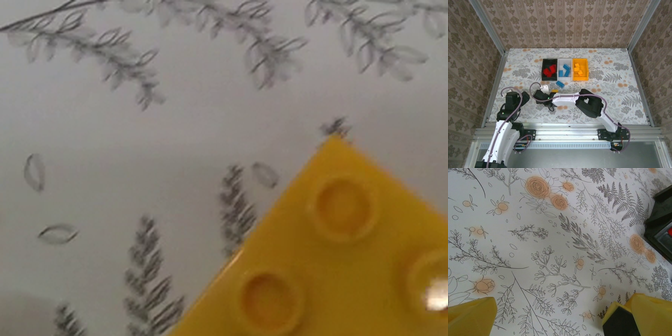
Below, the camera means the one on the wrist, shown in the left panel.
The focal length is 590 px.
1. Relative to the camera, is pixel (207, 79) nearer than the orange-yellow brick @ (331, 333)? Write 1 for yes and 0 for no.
0
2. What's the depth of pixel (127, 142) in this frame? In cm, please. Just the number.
10.9
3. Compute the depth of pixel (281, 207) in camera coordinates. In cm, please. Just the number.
8.2
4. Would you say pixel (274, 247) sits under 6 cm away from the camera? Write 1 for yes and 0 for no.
0
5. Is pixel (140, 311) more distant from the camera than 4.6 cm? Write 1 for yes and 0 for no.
1
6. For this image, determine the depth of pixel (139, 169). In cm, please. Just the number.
10.8
